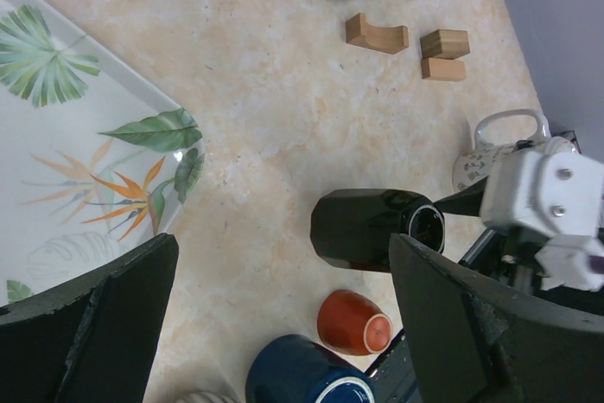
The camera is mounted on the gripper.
Input: State whether the white mug seen at 473,165 lies to the right or left of the dark mug seen at 299,373 as seen in the image.
[1] right [2] left
Output: [1]
Input: The orange mug seen at 352,324 doesn't move. Which direction in the frame, up or down, does the leaf-print tray seen at 58,150 have to travel to reach it?
[1] up [2] down
Output: [2]
Input: Starting from the white mug seen at 473,165, which way in the image do you go to reach the dark mug seen at 299,373: up or down?
[1] up [2] down
Output: [2]
Input: Can you tell if your hand is to the left of the orange mug seen at 352,324?
[1] Yes [2] No
Output: [1]
Input: Select right or left: where is the white mug seen at 473,165 relative to the leaf-print tray seen at 58,150 in the photo?
[1] right [2] left
Output: [1]
